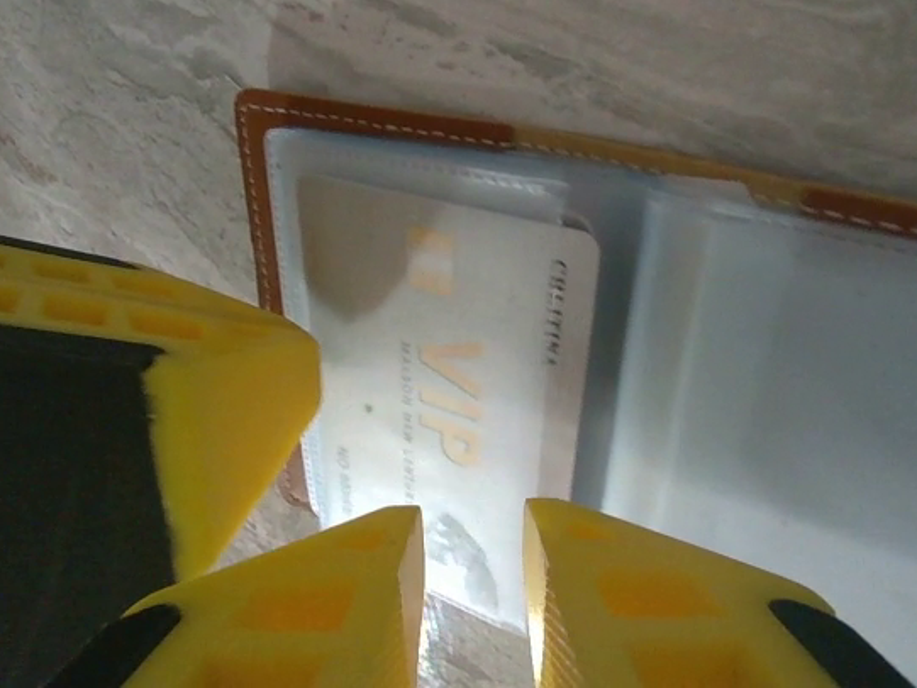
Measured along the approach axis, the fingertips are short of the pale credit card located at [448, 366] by 3.5cm.
